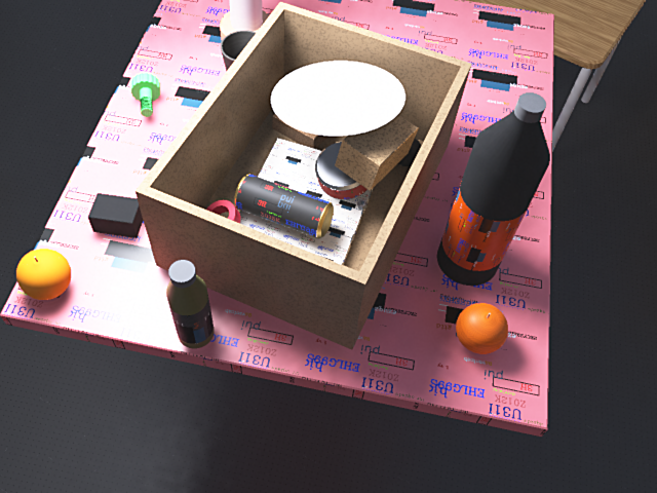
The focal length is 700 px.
Say how far the bottle at <495, 193> is from the box at <115, 216>.
A) 197cm B) 52cm C) 26cm D) 101cm
B)
Who's closer to the camera, the bottle at <495, 193> or the bolt at <145, 91>?
A) the bolt B) the bottle
B)
Is the box at <115, 216> nearer the camera than pixel <475, 83>, or is it the reverse?
A) the box at <115, 216> B) pixel <475, 83>
A)
Depth reading at pixel <219, 178>?
A) 104cm B) 36cm C) 21cm D) 61cm
A)
